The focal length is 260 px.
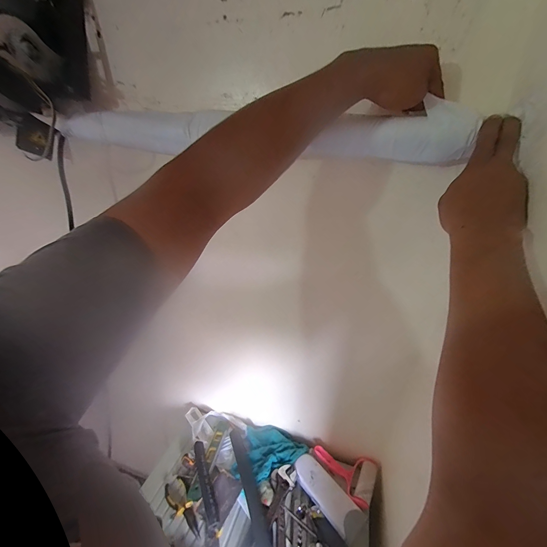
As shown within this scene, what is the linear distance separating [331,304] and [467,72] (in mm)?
460

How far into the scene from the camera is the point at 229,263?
55.5 cm

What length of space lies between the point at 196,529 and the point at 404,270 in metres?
0.78

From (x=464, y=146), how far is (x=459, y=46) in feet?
0.45

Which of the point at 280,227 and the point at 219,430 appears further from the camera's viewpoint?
the point at 219,430

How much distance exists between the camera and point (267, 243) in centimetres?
55.8

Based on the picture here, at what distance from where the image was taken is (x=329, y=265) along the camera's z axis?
58.9cm

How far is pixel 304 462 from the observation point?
0.73 metres

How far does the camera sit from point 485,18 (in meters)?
0.34

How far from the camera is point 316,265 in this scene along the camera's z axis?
1.940ft

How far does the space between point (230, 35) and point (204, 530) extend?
102.7 centimetres

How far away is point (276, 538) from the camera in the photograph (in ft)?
2.01

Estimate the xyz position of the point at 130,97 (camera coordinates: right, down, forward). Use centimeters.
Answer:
(-28.2, -34.8, 51.3)

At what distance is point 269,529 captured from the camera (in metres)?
0.63

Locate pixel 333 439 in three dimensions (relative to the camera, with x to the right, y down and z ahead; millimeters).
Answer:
(177, 494, 772)

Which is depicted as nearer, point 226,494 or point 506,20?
point 506,20

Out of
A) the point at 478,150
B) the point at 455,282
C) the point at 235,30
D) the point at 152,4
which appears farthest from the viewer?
the point at 152,4

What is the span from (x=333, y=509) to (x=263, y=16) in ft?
3.38

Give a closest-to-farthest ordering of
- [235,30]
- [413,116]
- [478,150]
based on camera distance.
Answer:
[478,150], [413,116], [235,30]

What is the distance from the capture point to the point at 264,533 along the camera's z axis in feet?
2.01

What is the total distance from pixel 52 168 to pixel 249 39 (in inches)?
21.47

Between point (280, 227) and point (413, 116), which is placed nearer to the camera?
point (413, 116)

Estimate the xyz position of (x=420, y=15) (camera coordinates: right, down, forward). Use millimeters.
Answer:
(201, -353, 355)
